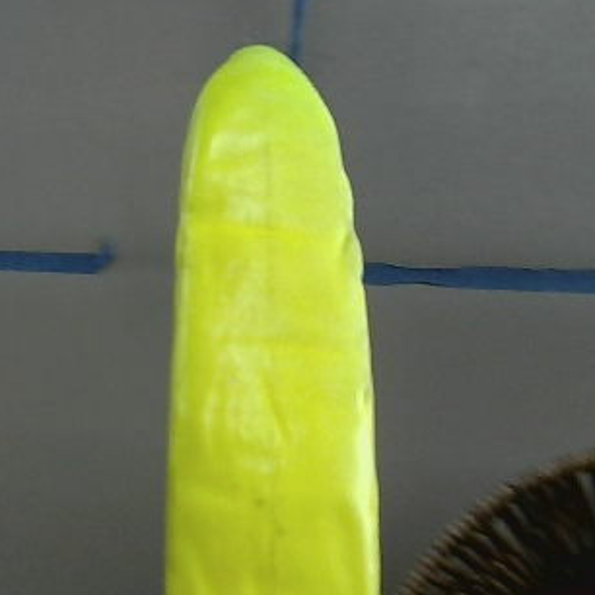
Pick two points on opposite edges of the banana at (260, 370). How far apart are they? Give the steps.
Real size ≈ 3.0 cm
Opposite edges: (173, 372), (369, 369)
Size in the image = √((369 - 173)² + (372 - 369)²) = 196 px
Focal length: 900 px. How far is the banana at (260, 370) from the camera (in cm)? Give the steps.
Depth = focal length × real size / size in the image = 900 × 3.0 / 196 = 13.8 cm
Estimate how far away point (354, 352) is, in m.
0.138
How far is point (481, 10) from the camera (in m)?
0.423
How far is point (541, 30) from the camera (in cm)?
41.3
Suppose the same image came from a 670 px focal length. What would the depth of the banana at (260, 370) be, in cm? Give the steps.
Depth = focal length × real size / size in the image = 670 × 3.0 / 196 = 10.3 cm
